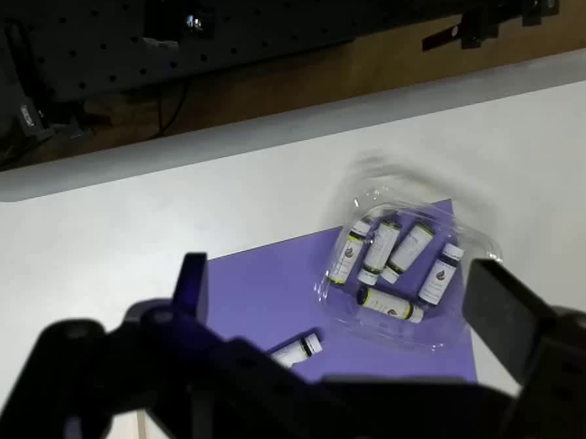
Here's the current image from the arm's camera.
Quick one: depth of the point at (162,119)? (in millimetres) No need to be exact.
1128 millimeters.
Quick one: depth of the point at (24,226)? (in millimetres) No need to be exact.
517 millimeters.
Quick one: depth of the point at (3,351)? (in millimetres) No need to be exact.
545 millimeters.
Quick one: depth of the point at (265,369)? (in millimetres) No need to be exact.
90 millimeters.
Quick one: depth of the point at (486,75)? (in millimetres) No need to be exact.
569 millimeters.
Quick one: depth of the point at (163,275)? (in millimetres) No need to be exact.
558 millimeters.
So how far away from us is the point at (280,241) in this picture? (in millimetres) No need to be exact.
573 millimeters.
